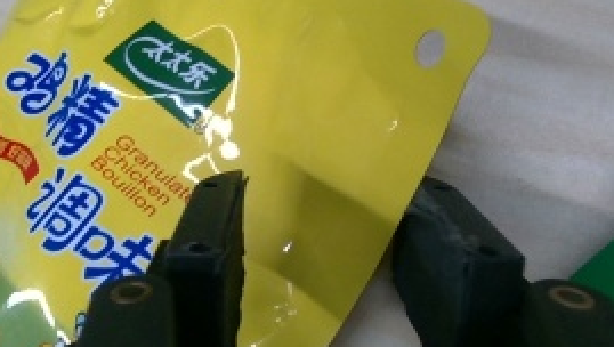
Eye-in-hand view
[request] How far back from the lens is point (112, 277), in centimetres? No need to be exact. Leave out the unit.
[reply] 11
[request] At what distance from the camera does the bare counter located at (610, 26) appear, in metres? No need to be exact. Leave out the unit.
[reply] 0.12
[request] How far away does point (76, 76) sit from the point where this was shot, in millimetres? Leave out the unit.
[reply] 135
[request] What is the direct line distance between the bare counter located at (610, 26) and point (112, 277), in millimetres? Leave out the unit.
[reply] 126
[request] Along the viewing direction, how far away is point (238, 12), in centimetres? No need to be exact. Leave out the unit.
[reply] 11
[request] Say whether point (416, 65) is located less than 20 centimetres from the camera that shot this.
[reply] yes
